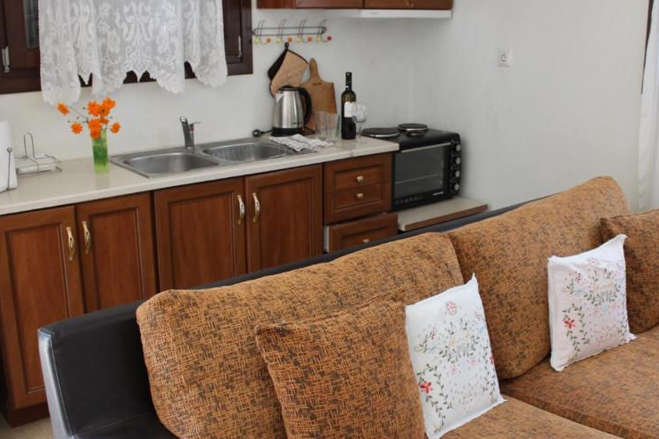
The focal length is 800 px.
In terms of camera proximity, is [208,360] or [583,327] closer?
[208,360]

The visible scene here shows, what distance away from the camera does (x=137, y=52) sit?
3.48 m

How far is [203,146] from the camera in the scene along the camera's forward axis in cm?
382

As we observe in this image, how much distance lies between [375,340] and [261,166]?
172 cm

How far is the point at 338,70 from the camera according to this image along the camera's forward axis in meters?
4.30

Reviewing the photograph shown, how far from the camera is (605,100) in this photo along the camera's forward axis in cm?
365

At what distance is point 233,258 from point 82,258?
0.68 meters

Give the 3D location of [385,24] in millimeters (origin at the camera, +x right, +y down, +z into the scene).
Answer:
(311, -1079, 4407)

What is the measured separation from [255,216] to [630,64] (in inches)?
70.6

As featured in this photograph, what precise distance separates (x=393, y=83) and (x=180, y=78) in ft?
4.57

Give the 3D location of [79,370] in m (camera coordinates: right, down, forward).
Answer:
(-0.56, 0.34, 1.81)

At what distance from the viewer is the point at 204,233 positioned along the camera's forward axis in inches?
132

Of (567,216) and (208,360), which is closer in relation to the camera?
(208,360)

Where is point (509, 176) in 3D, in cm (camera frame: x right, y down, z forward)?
(94, -22, 417)

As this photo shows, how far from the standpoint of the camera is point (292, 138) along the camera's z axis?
3.88 meters

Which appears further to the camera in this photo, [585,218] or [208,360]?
[585,218]

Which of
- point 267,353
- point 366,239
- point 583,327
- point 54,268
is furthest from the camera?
point 366,239

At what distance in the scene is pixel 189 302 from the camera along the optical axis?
1803 millimetres

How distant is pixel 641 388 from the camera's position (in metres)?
2.33

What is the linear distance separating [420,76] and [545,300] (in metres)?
2.28

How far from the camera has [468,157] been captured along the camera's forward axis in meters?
4.37

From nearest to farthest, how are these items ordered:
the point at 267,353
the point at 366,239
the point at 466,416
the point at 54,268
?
the point at 267,353
the point at 466,416
the point at 54,268
the point at 366,239

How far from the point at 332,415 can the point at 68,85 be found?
214cm
